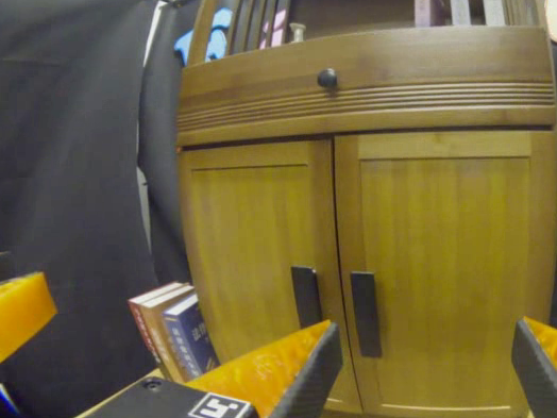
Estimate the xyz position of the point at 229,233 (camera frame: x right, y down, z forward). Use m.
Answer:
(-0.079, 0.042, 0.529)

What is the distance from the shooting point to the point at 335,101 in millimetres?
412

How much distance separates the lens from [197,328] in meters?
0.65

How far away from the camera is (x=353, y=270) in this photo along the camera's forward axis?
44.0 centimetres

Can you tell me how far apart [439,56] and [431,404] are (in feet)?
1.94

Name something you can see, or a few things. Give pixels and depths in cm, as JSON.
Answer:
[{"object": "cabinet", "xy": [367, 229], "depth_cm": 42.1}]

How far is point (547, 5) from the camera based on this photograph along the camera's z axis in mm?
604

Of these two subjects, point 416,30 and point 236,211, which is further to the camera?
point 236,211

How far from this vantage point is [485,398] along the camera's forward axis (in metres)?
0.38

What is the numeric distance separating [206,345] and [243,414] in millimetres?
654

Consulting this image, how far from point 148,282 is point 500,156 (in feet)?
3.79

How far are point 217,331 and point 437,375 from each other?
38.8 centimetres

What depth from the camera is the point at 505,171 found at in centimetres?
32.2

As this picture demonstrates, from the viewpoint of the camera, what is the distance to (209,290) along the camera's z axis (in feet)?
1.89

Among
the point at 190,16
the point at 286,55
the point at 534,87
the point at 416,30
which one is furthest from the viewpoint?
the point at 190,16

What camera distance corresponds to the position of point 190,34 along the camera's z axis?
43.57 inches

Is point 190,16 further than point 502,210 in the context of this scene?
Yes

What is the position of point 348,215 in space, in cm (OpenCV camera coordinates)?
(9.0, 0.9, 43.0)
